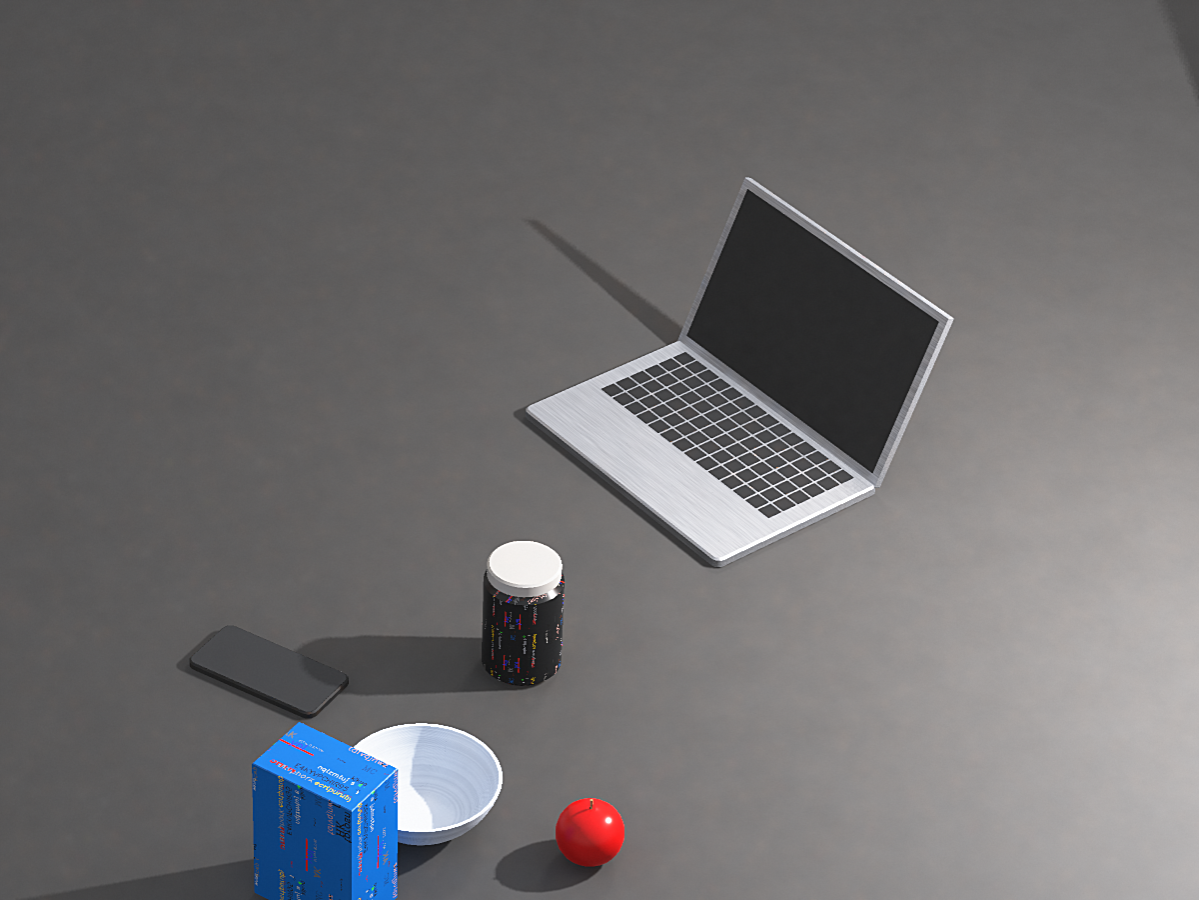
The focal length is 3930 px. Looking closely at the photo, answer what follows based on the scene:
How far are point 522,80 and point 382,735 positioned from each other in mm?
1201

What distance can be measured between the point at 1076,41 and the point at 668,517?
1070 mm

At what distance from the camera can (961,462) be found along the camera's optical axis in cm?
394.7

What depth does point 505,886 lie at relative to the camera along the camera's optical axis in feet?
11.249

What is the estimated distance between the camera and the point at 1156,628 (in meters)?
3.747

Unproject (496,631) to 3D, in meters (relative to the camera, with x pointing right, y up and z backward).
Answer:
(-0.095, -0.166, -3.610)

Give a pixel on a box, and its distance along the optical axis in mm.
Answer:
(324, 821), 3304 mm

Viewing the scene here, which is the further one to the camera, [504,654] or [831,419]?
[831,419]

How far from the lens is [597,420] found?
3.961 metres

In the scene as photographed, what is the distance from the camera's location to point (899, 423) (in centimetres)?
387.0

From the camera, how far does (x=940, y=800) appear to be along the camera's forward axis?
354.0 cm

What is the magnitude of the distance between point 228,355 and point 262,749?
24.21 inches

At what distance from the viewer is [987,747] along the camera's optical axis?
3.600 m

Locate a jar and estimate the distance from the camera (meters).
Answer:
(523, 613), 3.586 meters

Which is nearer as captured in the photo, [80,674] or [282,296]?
[80,674]

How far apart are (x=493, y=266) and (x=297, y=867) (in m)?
1.014

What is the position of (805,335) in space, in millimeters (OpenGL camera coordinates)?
(208, 115, -3956)

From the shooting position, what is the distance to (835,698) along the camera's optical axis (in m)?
3.648
